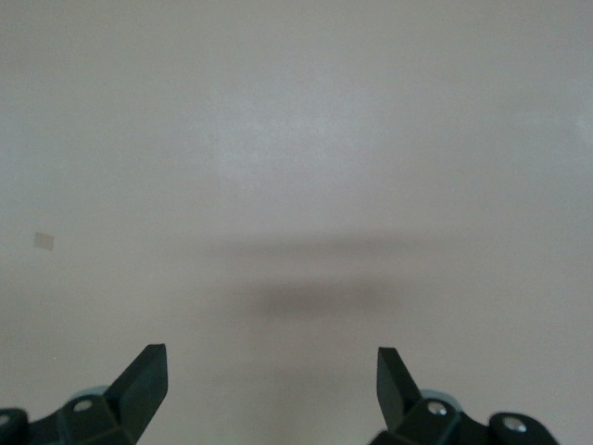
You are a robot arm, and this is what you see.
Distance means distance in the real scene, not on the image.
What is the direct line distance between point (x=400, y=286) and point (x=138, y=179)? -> roughly 0.439 m
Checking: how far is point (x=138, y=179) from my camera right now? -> roughly 0.546 m
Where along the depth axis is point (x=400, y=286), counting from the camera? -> roughly 0.564 m
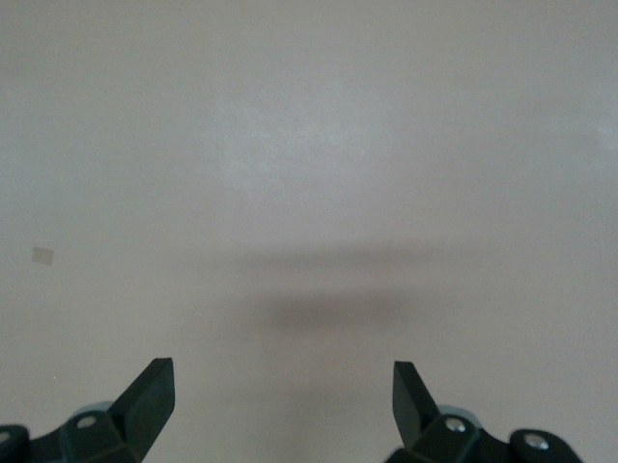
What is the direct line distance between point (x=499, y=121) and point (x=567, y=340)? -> roughly 0.350 m
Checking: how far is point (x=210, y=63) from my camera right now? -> roughly 0.525 m
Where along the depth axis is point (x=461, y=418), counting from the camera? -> roughly 0.106 m
